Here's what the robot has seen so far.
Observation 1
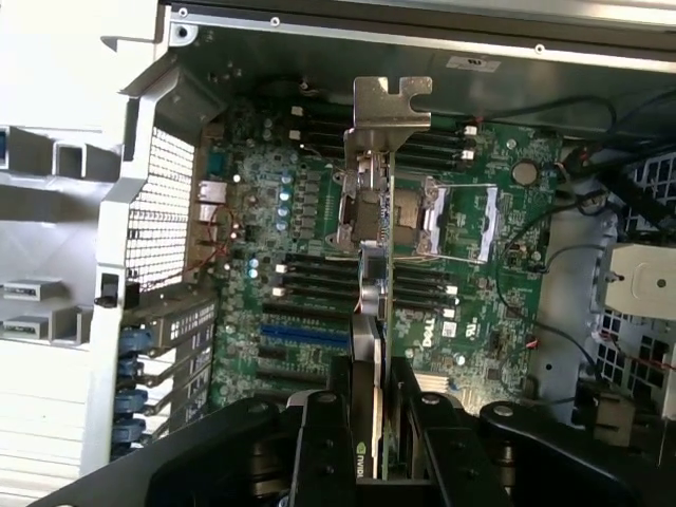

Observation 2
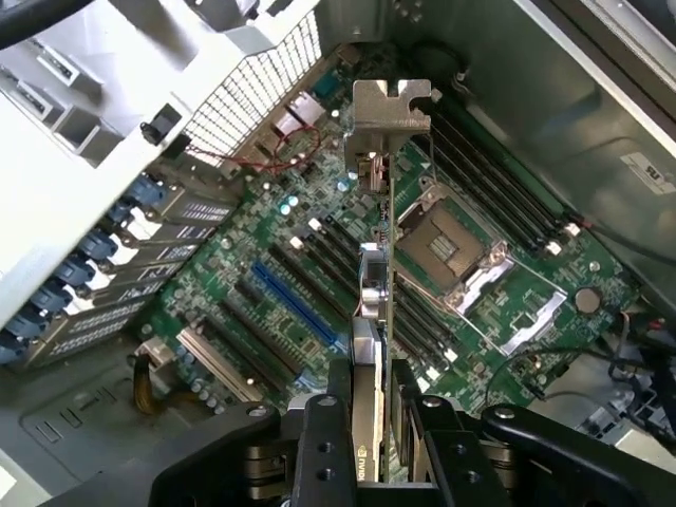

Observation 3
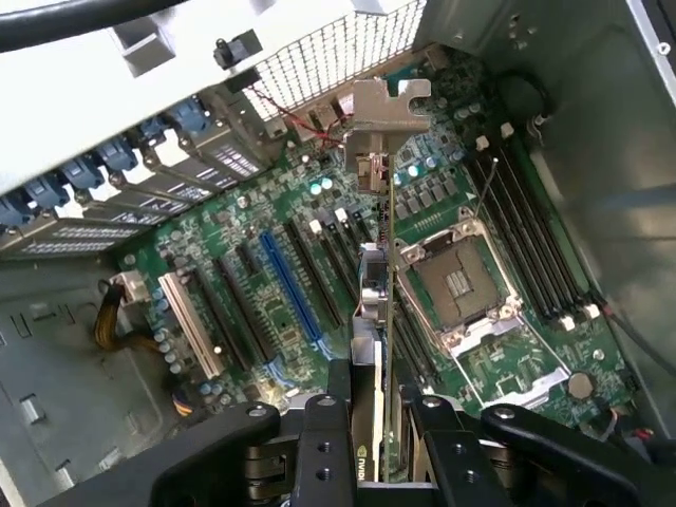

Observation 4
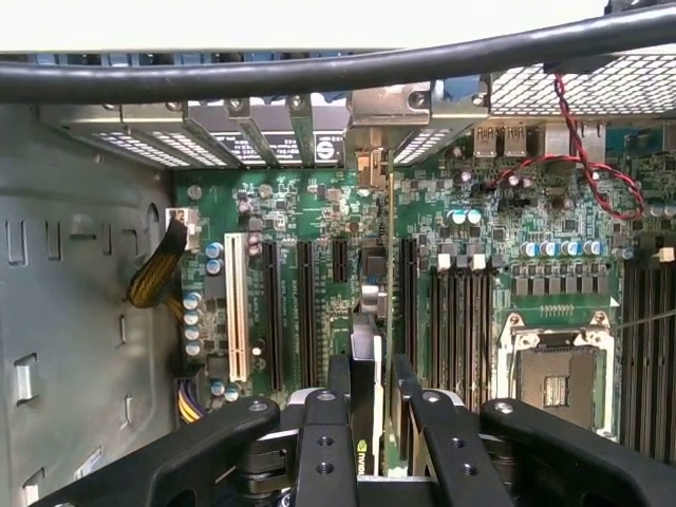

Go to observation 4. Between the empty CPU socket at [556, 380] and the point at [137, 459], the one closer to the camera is the point at [137, 459].
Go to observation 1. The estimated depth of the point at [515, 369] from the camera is 36.7 centimetres.
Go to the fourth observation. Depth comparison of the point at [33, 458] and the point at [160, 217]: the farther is the point at [160, 217].
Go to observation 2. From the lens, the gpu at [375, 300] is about 15.7 centimetres away.
